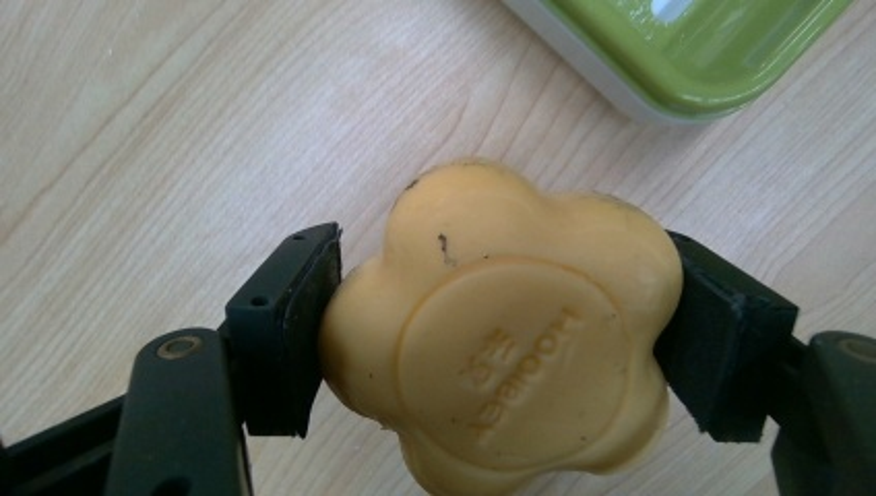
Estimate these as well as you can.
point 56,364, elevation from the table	0 mm
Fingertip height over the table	44 mm
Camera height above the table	153 mm
